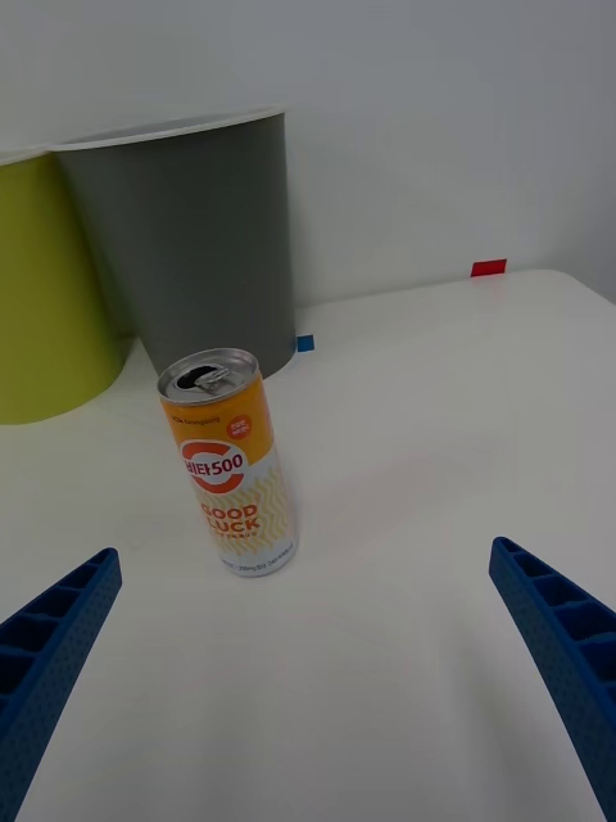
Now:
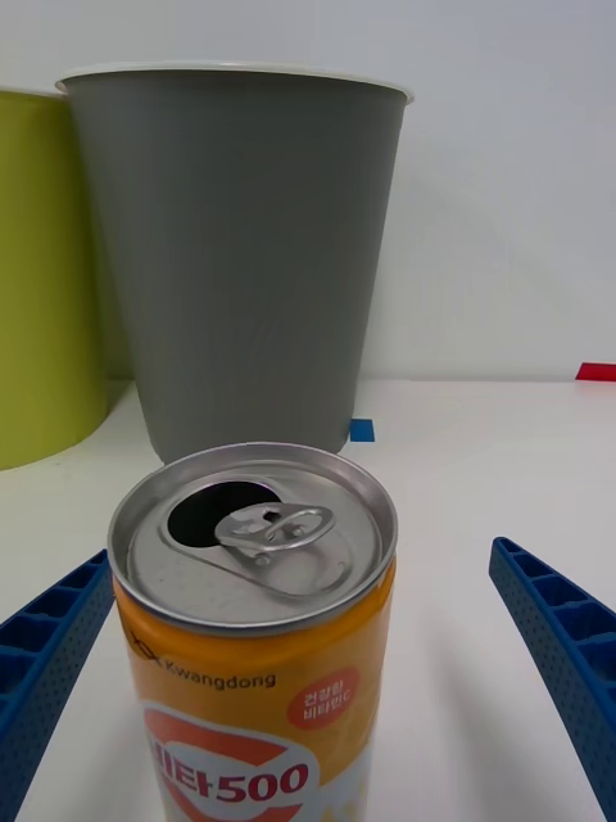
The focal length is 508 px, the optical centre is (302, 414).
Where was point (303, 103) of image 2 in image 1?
[210, 146]
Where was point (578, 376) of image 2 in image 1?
[472, 274]
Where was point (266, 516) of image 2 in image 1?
[212, 374]
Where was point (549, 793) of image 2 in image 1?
[392, 503]
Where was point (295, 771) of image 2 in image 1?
[237, 457]
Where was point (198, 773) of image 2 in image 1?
[204, 465]
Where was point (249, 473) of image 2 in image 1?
[205, 362]
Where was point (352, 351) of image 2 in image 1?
[282, 289]
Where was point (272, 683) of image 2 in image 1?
[218, 420]
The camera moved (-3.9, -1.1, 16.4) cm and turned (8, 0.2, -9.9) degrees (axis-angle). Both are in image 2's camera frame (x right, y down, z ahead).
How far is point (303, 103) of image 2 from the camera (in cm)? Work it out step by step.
Match in image 1: (210, 146)
Lens distortion: small
Without the rotation = (210, 146) rotated by (-8, -0.2, 9.9) degrees = (253, 220)
Parallax in y = 220 - 103 = 117 px
Pixels from centre = 220 - 414 = -194 px
Depth = (focal length * move down - pixels from centre * move ahead) / parallax = (508 * (-1.1) - (-194) * 16.4) / 117 = (-558.8 - (-3181.6)) / 117 = 2622.8 / 117 = 22.4 cm
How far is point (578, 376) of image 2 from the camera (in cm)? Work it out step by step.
Match in image 1: (472, 274)
Lens distortion: small
Without the rotation = (472, 274) rotated by (-8, -0.2, 9.9) degrees = (481, 378)
Parallax in x = 481 - 578 = -97 px
Pixels from centre = 481 - 302 = 179 px
Depth = (focal length * move right - pixels from centre * move ahead) / parallax = (508 * (-3.9) - 179 * 16.4) / (-97) = (-1981.2 - 2935.6) / (-97) = -4916.8 / (-97) = 50.7 cm
